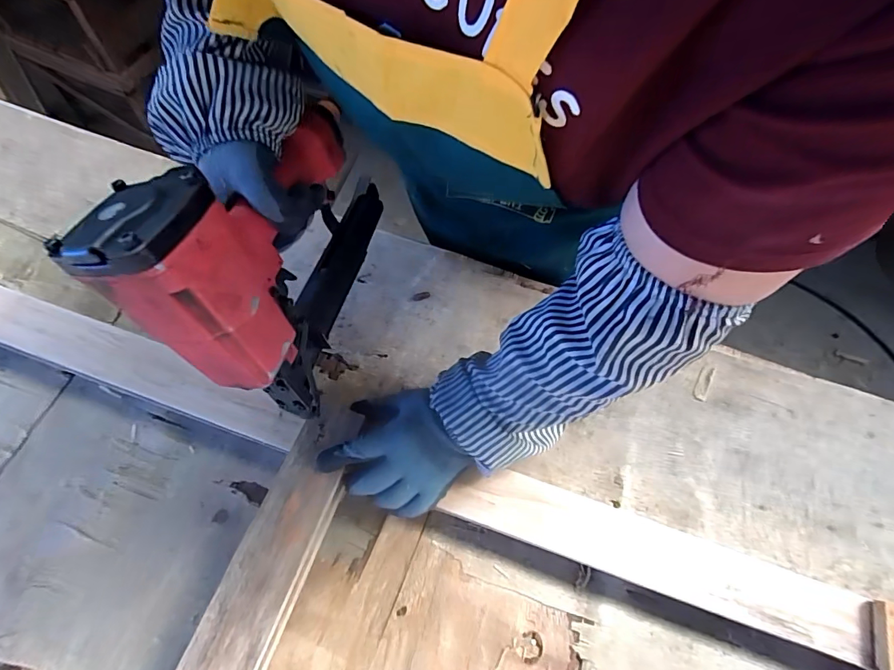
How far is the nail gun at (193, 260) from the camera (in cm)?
39.0
